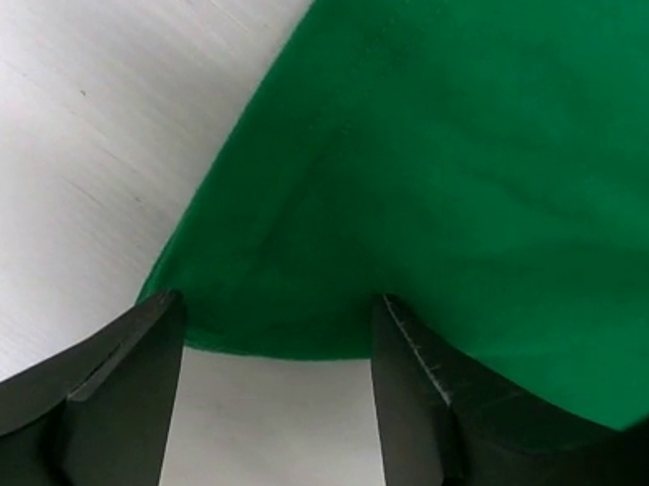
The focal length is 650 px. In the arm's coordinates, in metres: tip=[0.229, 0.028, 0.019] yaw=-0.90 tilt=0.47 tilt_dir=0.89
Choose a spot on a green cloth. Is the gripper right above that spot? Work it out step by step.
Green cloth: pixel (544, 117)
Spot straight below the gripper: (278, 290)
Offset right in the picture ≈ 0.056 m
Offset up in the picture ≈ 0.043 m
Picture right, in the arm's axes = (cos(yaw), sin(yaw)) = (cos(-0.90), sin(-0.90)) = (0.622, -0.783)
Picture up, in the arm's axes = (-sin(yaw), cos(yaw)) = (0.783, 0.622)
Move = offset right × picture right + offset up × picture up = 0.056 × (0.622, -0.783) + 0.043 × (0.783, 0.622) = (0.069, -0.017) m
Goal = tip + move = (0.229, 0.028) + (0.069, -0.017) = (0.298, 0.011) m
Distance to move = √(0.069² + (-0.017)²) = 0.071 m
Lined up (within 0.02 m)? 0.071 ≥ 0.02, so no
